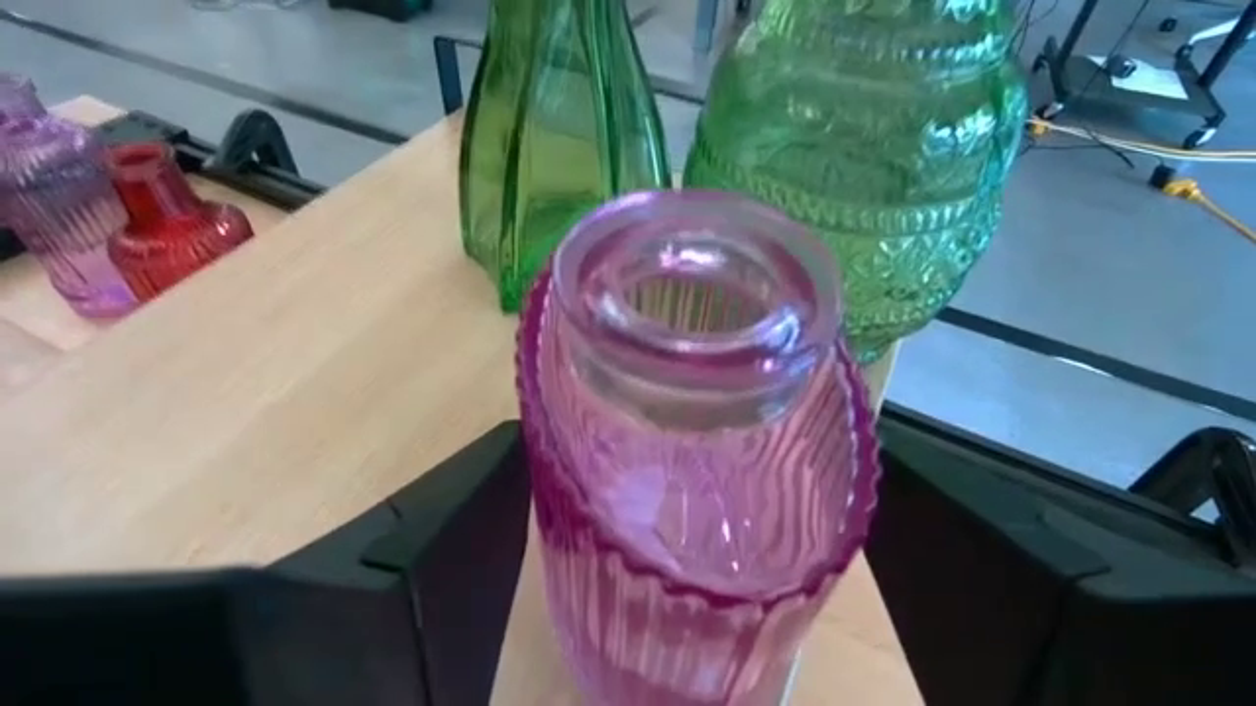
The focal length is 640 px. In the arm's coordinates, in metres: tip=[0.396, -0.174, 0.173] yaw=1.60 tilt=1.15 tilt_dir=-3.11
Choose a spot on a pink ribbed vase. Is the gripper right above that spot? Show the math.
Pink ribbed vase: at (699, 452)
Where the gripper would land: (686, 455)
Error right in the picture ~ 0.000 m
Error up in the picture ~ -0.014 m
Picture right, in the arm's axes = (cos(yaw), sin(yaw)) = (cos(1.60), sin(1.60)) = (-0.029, 1.000)
Picture up, in the arm's axes = (-sin(yaw), cos(yaw)) = (-1.000, -0.029)
Move = error right * picture right + error up * picture up = 0.000 * (-0.029, 1.000) + (-0.014) * (-1.000, -0.029) = (0.014, 0.000) m
New position = tip + move = (0.396, -0.174) + (0.014, 0.000) = (0.410, -0.174) m
Distance to move = sqrt(0.014**2 + 0.000**2) = 0.014 m
Lined up (within 0.02 m)? 0.014 < 0.02, so yes
